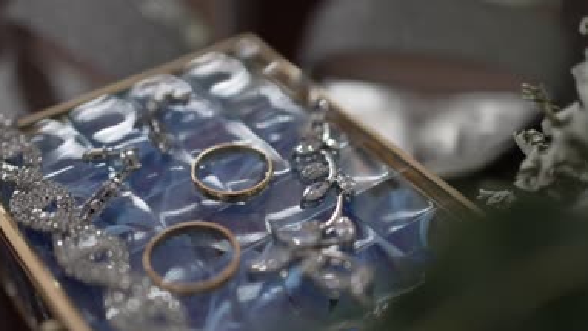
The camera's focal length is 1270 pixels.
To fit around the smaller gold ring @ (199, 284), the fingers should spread 0.020 m.
